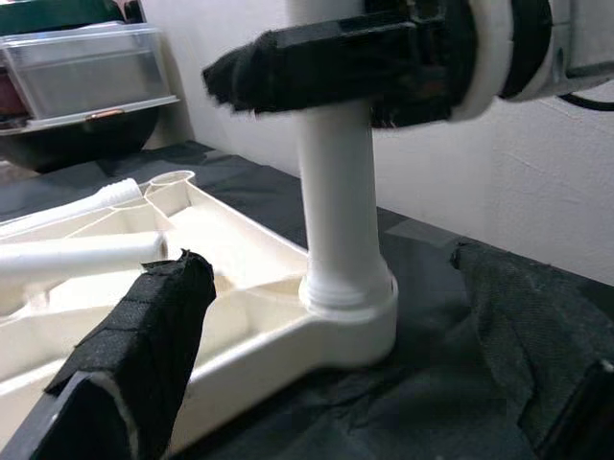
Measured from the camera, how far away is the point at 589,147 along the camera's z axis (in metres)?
0.27

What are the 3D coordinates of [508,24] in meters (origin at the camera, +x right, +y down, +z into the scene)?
(0.074, -0.078, 0.141)

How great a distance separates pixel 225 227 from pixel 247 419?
0.741 ft

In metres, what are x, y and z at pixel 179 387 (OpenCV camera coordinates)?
(-0.026, 0.032, 0.079)

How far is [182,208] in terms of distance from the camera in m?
0.47

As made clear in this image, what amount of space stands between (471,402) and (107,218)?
35.8cm

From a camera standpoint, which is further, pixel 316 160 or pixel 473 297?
pixel 316 160

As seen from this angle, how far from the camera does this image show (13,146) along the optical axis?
30.52 inches

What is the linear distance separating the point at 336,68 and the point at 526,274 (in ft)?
0.31

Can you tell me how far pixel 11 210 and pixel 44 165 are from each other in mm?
303

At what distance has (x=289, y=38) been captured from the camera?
13.0 cm

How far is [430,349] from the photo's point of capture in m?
0.24

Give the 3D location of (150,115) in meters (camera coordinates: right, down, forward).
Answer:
(-0.332, -0.248, 0.806)

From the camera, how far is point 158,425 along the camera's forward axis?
0.231 ft

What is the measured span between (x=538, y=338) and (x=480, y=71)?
0.12 metres

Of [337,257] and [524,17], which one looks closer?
[524,17]

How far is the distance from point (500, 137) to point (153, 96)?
0.71 meters

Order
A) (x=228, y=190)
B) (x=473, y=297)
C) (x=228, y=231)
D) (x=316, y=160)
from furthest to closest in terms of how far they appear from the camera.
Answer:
(x=228, y=190) → (x=228, y=231) → (x=316, y=160) → (x=473, y=297)

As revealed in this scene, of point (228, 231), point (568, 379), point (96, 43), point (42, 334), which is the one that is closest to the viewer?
point (568, 379)

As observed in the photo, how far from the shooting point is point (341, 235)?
20.4 cm

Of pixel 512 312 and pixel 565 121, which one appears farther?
pixel 565 121

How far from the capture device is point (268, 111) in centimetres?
14.3

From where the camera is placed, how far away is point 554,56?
152 mm
